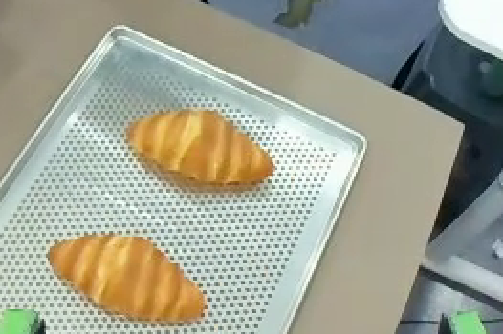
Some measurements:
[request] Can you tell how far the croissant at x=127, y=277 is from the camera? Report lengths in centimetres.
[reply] 58.2
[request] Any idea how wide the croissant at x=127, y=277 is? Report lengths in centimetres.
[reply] 6.8
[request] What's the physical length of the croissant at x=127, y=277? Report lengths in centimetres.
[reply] 13.1
